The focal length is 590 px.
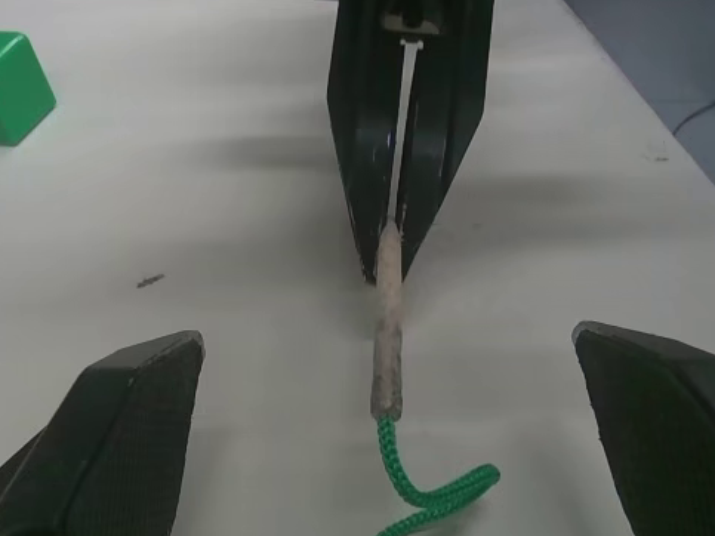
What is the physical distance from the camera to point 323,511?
0.358 ft

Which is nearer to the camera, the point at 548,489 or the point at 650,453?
the point at 650,453

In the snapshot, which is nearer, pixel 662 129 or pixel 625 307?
pixel 625 307

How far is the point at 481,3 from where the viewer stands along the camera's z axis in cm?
13.0

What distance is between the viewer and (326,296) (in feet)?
0.479

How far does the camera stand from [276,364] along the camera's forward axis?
5.21 inches

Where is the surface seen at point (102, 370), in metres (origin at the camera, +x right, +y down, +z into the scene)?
(-0.033, 0.013, 0.074)

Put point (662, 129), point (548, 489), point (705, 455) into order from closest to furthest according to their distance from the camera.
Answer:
point (705, 455)
point (548, 489)
point (662, 129)

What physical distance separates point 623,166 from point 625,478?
127 mm

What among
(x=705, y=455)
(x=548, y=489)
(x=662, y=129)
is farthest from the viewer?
(x=662, y=129)

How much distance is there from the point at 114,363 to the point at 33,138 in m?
0.168

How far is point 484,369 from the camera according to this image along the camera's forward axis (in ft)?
0.428

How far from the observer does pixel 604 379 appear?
0.305 feet

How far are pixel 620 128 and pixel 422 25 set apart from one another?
0.331 ft

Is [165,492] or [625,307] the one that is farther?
[625,307]

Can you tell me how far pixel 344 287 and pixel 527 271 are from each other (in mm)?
47

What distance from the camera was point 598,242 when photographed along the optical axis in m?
0.161

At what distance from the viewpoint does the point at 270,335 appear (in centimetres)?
13.9

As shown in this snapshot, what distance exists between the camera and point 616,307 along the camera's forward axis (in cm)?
14.5

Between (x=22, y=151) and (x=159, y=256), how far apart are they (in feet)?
0.278

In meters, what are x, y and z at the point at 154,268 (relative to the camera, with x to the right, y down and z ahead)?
(-0.056, 0.000, 0.159)

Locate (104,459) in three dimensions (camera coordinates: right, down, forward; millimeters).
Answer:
(-28, 21, 61)

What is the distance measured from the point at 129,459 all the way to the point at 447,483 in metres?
0.066
